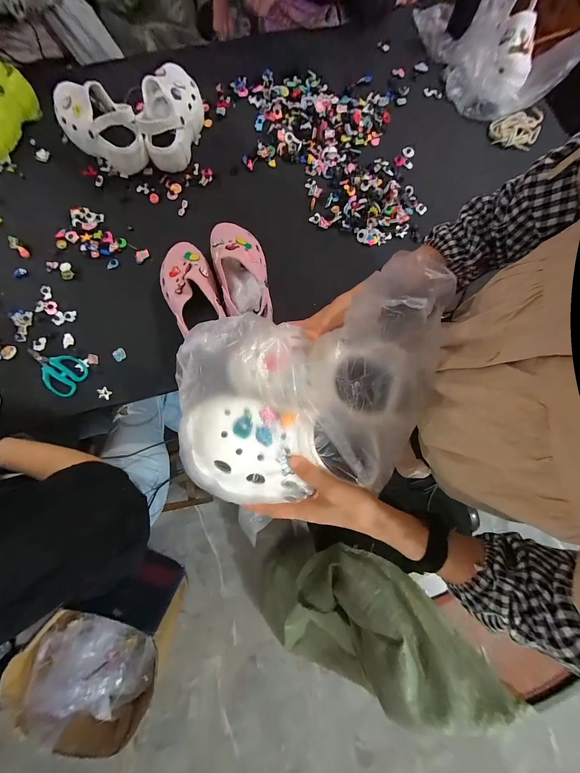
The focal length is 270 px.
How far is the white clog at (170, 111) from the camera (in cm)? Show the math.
Opposite edges: (178, 65), (161, 171)
Physical size ≈ 27.0 cm
Apparent size = √((178 - 161)² + (171 - 65)²) = 107 px
Distance from the camera = focal length · physical size / apparent size = 270 · 27.0 / 107 = 68.1 cm
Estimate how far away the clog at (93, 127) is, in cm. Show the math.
Opposite edges: (54, 89), (149, 161)
Physical size ≈ 28.9 cm
Apparent size = √((149 - 54)² + (161 - 89)²) = 119 px
Distance from the camera = focal length · physical size / apparent size = 270 · 28.9 / 119 = 65.6 cm
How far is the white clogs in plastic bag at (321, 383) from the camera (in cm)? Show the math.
Opposite edges: (176, 369), (434, 369)
Physical size ≈ 31.5 cm
Apparent size = 434 - 176 = 258 px
Distance from the camera = focal length · physical size / apparent size = 270 · 31.5 / 258 = 33.0 cm
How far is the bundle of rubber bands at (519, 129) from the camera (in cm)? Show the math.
Opposite edges: (487, 138), (544, 116)
Physical size ≈ 16.6 cm
Apparent size = √((544 - 487)² + (138 - 116)²) = 61 px
Distance from the camera = focal length · physical size / apparent size = 270 · 16.6 / 61 = 73.5 cm
